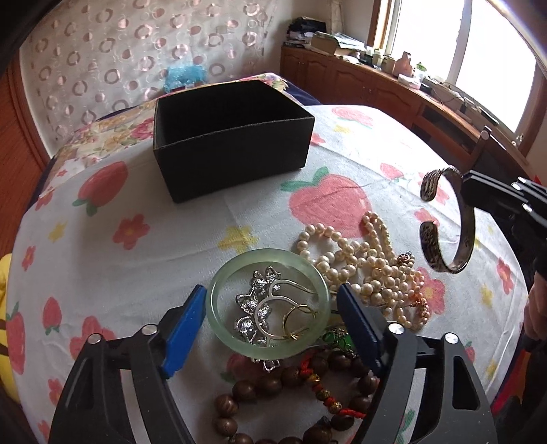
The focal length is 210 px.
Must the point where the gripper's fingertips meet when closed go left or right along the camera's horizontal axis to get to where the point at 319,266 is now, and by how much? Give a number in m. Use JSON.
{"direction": "right", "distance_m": 0.029}

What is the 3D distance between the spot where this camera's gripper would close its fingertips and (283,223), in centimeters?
5.1

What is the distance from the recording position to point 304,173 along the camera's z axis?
0.195 m

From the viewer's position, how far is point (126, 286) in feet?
0.395

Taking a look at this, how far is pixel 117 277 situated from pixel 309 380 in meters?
0.146

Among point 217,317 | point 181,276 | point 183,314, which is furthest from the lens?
point 181,276

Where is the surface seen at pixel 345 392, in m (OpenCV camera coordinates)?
(0.043, 0.095, 0.092)

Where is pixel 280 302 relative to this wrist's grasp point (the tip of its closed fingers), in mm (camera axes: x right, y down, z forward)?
(5, 8, -7)

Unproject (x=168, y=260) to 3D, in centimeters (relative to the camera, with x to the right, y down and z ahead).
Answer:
(-7.5, 2.0, 13.6)

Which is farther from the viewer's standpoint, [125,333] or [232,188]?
[232,188]

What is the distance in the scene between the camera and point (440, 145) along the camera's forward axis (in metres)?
0.831

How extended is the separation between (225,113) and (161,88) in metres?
1.871

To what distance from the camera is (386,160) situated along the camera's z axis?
0.228 m

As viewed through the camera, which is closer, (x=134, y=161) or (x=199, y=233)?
(x=199, y=233)

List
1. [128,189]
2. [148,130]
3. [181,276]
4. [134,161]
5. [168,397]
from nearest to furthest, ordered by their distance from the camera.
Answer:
[168,397], [181,276], [128,189], [134,161], [148,130]

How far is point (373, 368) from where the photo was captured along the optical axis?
0.060m

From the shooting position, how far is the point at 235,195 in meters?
0.173

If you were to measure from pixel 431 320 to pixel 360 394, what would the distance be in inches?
3.28

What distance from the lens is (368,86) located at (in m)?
1.061

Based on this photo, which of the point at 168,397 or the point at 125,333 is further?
the point at 125,333

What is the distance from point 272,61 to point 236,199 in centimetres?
222.5

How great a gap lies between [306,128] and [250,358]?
17.2cm

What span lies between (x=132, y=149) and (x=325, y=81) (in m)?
1.710

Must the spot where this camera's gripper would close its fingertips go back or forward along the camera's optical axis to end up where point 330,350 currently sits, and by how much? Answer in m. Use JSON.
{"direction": "back", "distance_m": 0.026}

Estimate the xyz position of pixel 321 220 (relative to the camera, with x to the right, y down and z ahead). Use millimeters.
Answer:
(38, -9, 165)

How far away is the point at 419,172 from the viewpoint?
22.5cm

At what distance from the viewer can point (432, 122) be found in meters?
0.805
